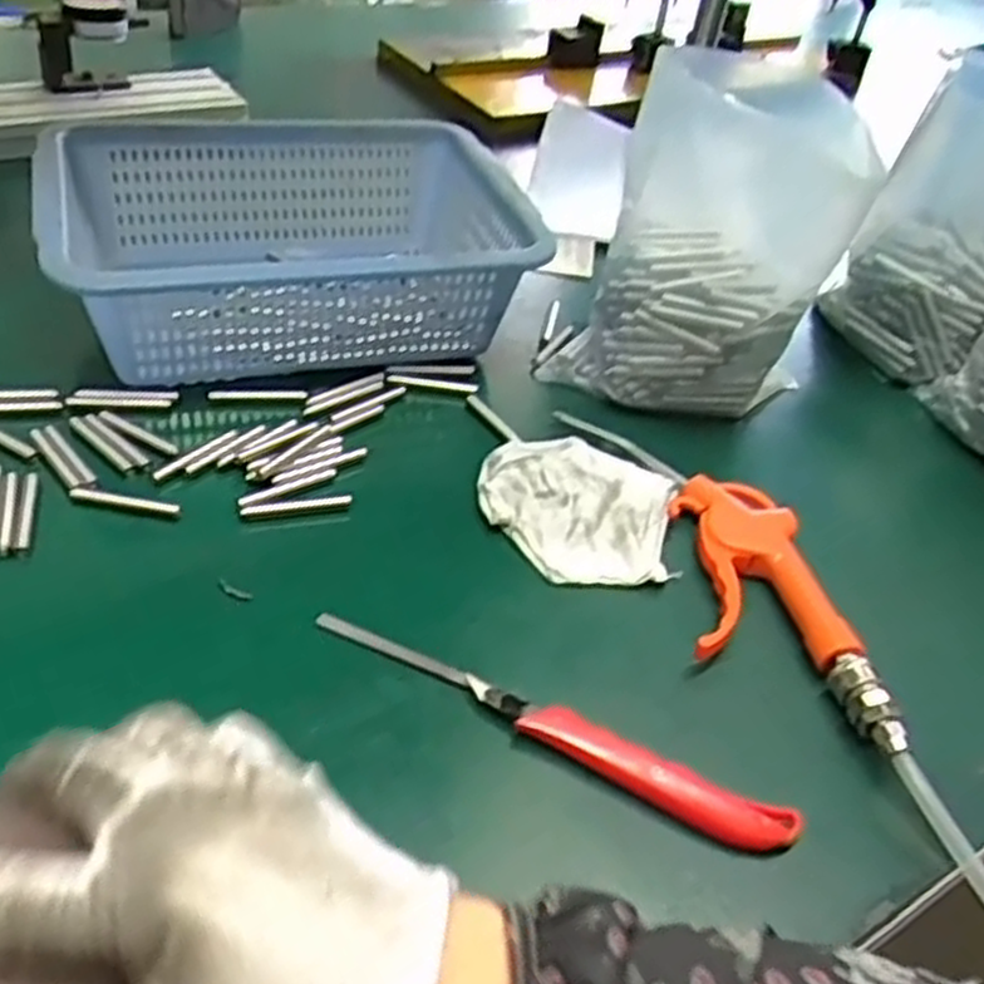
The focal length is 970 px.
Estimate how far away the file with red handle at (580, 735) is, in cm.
42.5
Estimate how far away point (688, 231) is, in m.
0.546
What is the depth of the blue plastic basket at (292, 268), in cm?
66.2
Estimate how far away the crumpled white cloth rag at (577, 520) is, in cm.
54.7
